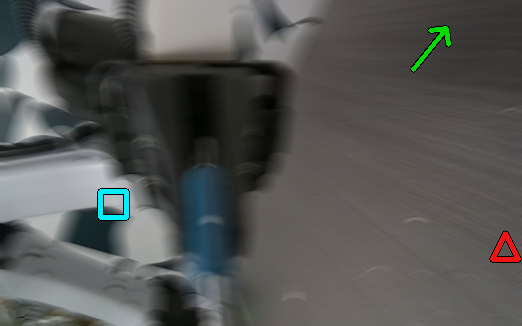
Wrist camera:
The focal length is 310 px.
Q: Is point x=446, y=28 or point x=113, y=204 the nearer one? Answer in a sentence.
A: It's point x=113, y=204.
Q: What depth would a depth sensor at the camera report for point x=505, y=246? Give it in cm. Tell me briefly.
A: 25.1 centimetres, roughly.
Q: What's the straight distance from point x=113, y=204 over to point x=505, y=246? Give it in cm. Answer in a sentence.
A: It's about 31.6 centimetres.
